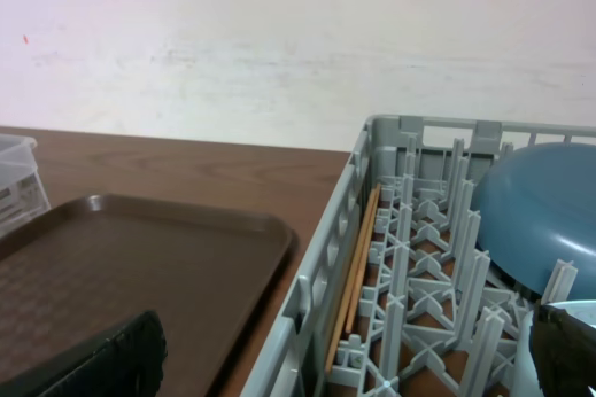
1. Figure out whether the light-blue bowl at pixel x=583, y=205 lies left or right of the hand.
Going by the photo, right.
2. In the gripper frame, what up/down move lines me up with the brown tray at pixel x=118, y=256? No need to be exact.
Move 138 millimeters down.
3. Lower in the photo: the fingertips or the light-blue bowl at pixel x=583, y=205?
In the photo, the fingertips appear lower than the light-blue bowl at pixel x=583, y=205.
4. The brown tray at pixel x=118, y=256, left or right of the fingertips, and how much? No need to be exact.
Best guess: 231 millimeters left.
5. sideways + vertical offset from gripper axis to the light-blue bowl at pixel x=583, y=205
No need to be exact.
Shift 188 millimeters right and 48 millimeters down.
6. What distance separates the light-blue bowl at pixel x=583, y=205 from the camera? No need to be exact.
Its depth is about 285 millimeters.
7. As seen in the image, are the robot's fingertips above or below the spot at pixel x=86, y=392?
The robot's fingertips appear above the spot at pixel x=86, y=392 in the image.
